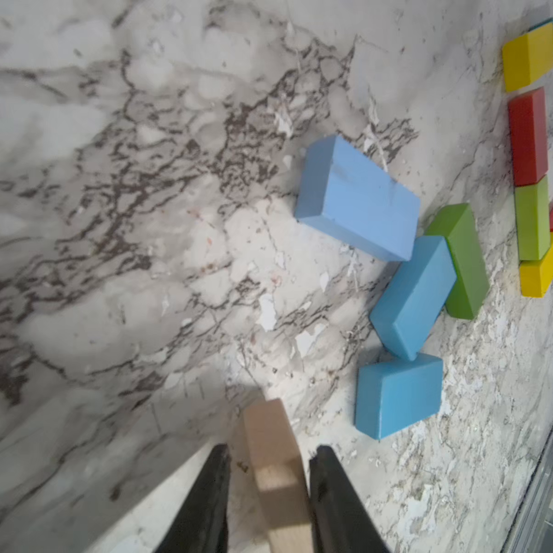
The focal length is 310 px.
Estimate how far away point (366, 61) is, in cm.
14.0
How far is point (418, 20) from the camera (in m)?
0.16
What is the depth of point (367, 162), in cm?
12.2
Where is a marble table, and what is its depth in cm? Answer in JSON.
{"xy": [14, 191], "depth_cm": 7.2}
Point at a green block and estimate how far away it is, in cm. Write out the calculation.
Pixel: (461, 261)
Opposite edges: (444, 206), (471, 319)
Size in the image = sqrt((471 - 444)**2 + (319 - 206)**2) = 116 px
True size ~ 6.7 cm
Depth = focal length * true size / size in the image = 310 * 6.7 / 116 = 17.9 cm
